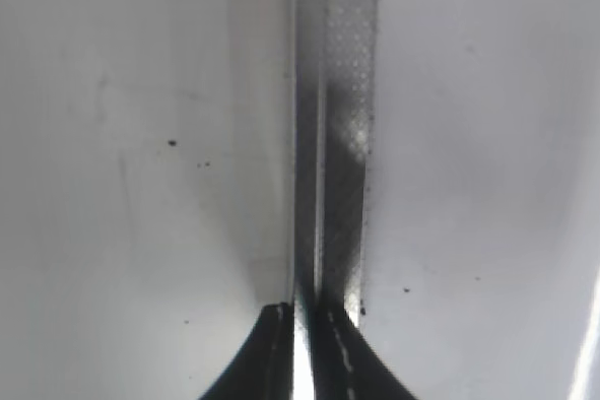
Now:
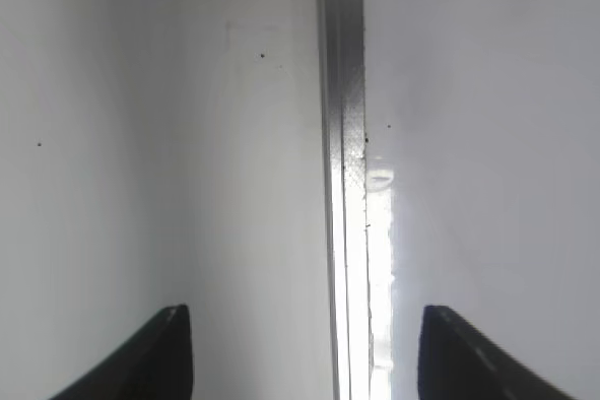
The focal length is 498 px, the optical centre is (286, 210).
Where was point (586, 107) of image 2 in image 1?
out of view
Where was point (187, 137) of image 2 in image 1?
[29, 264]
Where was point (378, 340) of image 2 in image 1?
out of view
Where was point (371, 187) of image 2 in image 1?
hidden
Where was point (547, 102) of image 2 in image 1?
out of view
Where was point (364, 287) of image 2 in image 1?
out of view
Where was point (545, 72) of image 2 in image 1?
out of view
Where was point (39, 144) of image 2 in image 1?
out of view
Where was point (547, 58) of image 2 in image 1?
out of view
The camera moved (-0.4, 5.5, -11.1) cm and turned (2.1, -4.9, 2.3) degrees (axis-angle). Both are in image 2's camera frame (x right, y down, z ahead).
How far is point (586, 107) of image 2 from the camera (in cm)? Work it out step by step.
Same point in image 1: out of view, so can't triangulate
Estimated depth ≈ 22.6 cm
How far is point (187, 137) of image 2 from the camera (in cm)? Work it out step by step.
Same point in image 1: (29, 264)
Lens distortion: small
Corrected for the turn = (29, 264) rotated by (-2.1, 4.9, -2.3) degrees = (82, 289)
Disparity in y = 289 - 137 = 152 px
Pixels from centre = 289 - 210 = 79 px
Depth = (focal length · move down - pixels from centre · move ahead) / disparity = (498 · 5.5 - 79 · (-11.1)) / 152 = (2739 - (-876.9)) / 152 = 3615.9 / 152 = 23.8 cm
